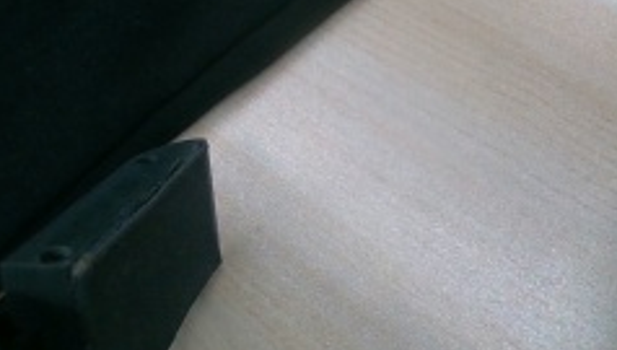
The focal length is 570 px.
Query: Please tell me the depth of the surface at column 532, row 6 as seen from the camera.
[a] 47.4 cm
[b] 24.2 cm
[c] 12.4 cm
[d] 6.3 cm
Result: [c]
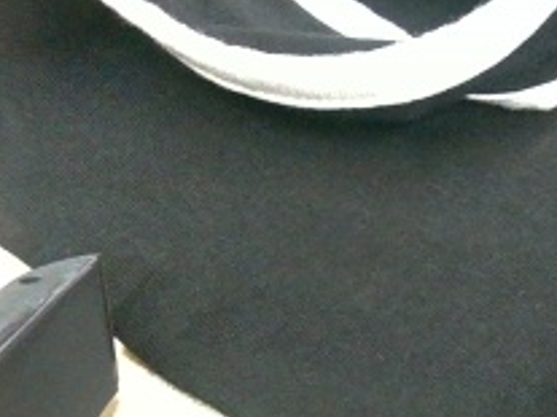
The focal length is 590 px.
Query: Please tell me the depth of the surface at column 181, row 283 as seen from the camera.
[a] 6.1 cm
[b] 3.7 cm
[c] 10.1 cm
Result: [c]
